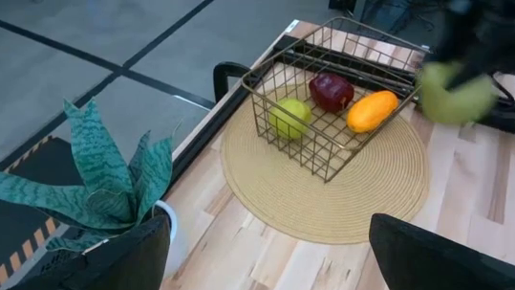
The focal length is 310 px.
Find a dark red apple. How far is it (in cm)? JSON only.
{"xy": [331, 89], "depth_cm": 58.0}
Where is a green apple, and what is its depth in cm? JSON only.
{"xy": [459, 106], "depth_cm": 36.6}
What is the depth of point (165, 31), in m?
2.548
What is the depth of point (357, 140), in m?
0.578
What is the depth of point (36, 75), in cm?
222.5
